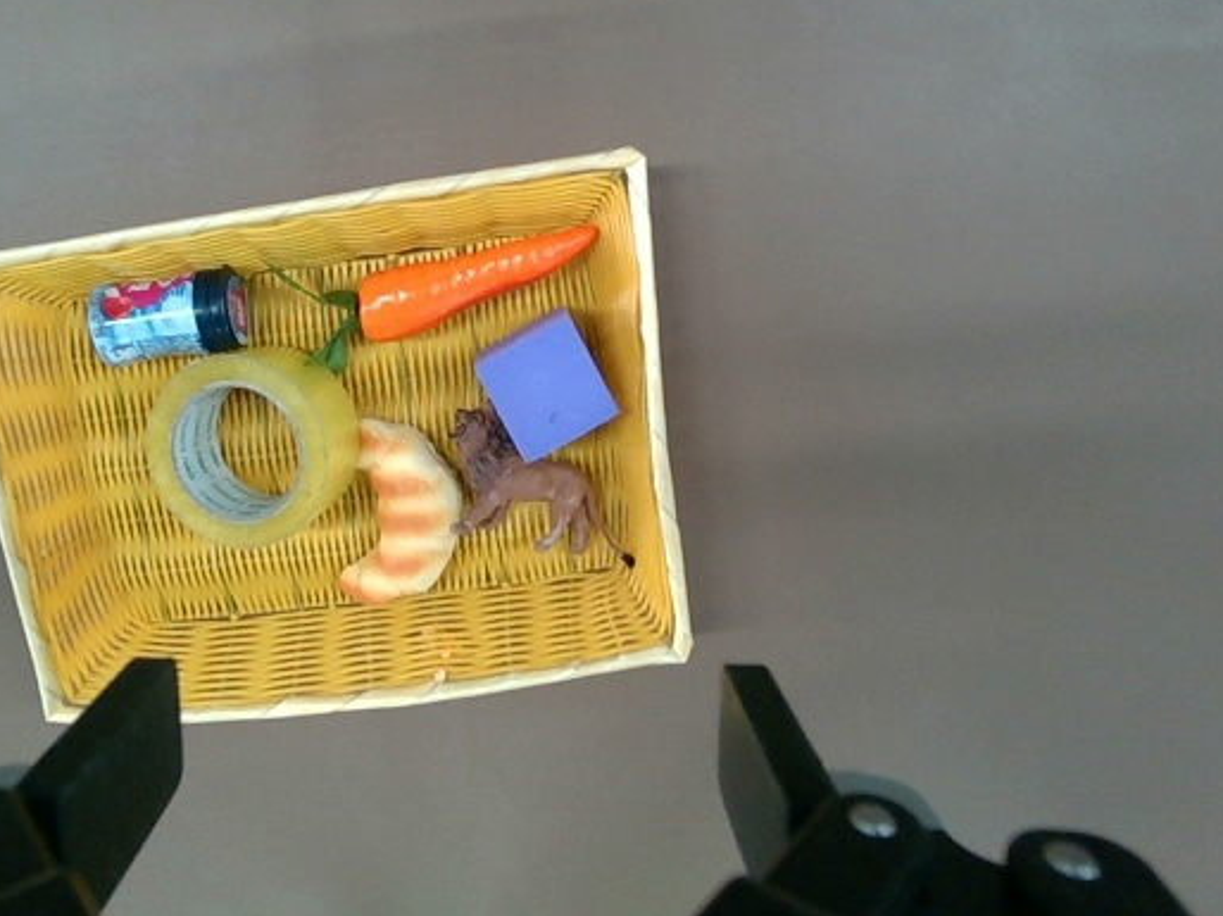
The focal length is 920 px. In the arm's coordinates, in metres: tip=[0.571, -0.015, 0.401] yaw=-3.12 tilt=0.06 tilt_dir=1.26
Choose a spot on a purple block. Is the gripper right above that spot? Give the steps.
Purple block: pixel (543, 381)
Going straight down, the gripper lands at: (504, 354)
Error right in the image ≈ 0.021 m
Error up in the image ≈ -0.014 m
Image right, in the arm's axes = (cos(yaw), sin(yaw)) = (cos(-3.12), sin(-3.12)) = (-1.000, -0.022)
Image up, in the arm's axes = (-sin(yaw), cos(yaw)) = (0.022, -1.000)
Move = error right × image right + error up × image up = 0.021 × (-1.000, -0.022) + (-0.014) × (0.022, -1.000) = (-0.021, 0.014) m
Goal = tip + move = (0.571, -0.015) + (-0.021, 0.014) = (0.550, -0.001) m
Distance to move = √((-0.021)² + 0.014²) = 0.025 m
Lined up (within 0.02 m)? 0.025 ≥ 0.02, so no
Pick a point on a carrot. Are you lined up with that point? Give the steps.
Carrot: pixel (410, 298)
Going straight down, the gripper lands at: (504, 354)
Error right in the image ≈ -0.053 m
Error up in the image ≈ 0.029 m
Image right, in the arm's axes = (cos(yaw), sin(yaw)) = (cos(-3.12), sin(-3.12)) = (-1.000, -0.022)
Image up, in the arm's axes = (-sin(yaw), cos(yaw)) = (0.022, -1.000)
Move = error right × image right + error up × image up = -0.053 × (-1.000, -0.022) + 0.029 × (0.022, -1.000) = (0.054, -0.028) m
Goal = tip + move = (0.571, -0.015) + (0.054, -0.028) = (0.625, -0.043) m
Distance to move = √(0.054² + (-0.028)²) = 0.061 m
Lined up (within 0.02 m)? 0.061 ≥ 0.02, so no
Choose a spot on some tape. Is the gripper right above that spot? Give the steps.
Tape: pixel (198, 484)
Going straight down, the gripper lands at: (504, 354)
Error right in the image ≈ -0.180 m
Error up in the image ≈ -0.078 m
Image right, in the arm's axes = (cos(yaw), sin(yaw)) = (cos(-3.12), sin(-3.12)) = (-1.000, -0.022)
Image up, in the arm's axes = (-sin(yaw), cos(yaw)) = (0.022, -1.000)
Move = error right × image right + error up × image up = -0.180 × (-1.000, -0.022) + (-0.078) × (0.022, -1.000) = (0.178, 0.082) m
Goal = tip + move = (0.571, -0.015) + (0.178, 0.082) = (0.749, 0.067) m
Distance to move = √(0.178² + 0.082²) = 0.196 m
Lined up (within 0.02 m)? 0.196 ≥ 0.02, so no
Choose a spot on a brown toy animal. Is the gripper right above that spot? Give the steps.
Brown toy animal: pixel (500, 477)
Going straight down, the gripper lands at: (504, 354)
Error right in the image ≈ -0.005 m
Error up in the image ≈ -0.077 m
Image right, in the arm's axes = (cos(yaw), sin(yaw)) = (cos(-3.12), sin(-3.12)) = (-1.000, -0.022)
Image up, in the arm's axes = (-sin(yaw), cos(yaw)) = (0.022, -1.000)
Move = error right × image right + error up × image up = -0.005 × (-1.000, -0.022) + (-0.077) × (0.022, -1.000) = (0.003, 0.077) m
Goal = tip + move = (0.571, -0.015) + (0.003, 0.077) = (0.574, 0.062) m
Distance to move = √(0.003² + 0.077²) = 0.077 m
Lined up (within 0.02 m)? 0.077 ≥ 0.02, so no
